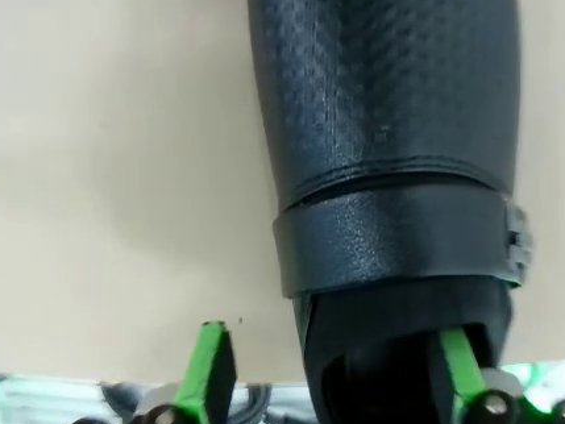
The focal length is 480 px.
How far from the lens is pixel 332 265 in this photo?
11.2 cm

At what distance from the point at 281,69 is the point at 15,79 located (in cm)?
12.1

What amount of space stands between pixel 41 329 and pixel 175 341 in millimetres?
81

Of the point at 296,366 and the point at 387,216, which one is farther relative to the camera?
the point at 296,366

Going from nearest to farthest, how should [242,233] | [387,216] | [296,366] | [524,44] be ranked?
[387,216], [524,44], [242,233], [296,366]

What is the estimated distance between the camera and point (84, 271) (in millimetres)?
220

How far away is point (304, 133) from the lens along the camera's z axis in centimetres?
12.1

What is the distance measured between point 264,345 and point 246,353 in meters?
0.01

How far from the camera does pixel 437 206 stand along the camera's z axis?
109 millimetres

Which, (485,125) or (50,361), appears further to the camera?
(50,361)

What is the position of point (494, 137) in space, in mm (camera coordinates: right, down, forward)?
(56, -20, 118)

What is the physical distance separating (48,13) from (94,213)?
0.09 meters

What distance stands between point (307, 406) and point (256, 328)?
11.88 inches

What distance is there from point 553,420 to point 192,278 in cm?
17.0

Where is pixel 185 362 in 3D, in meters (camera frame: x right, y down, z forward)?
(-0.055, 0.082, 0.251)

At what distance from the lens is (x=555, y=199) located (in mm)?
195

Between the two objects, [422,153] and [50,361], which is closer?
[422,153]

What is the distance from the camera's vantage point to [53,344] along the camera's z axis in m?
0.25

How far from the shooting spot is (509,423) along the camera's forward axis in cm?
8.2

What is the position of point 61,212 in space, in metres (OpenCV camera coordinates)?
(-0.101, 0.000, 0.203)

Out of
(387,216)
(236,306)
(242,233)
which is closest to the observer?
(387,216)

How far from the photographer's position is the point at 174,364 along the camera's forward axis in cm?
25.2

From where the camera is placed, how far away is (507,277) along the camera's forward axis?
0.11m
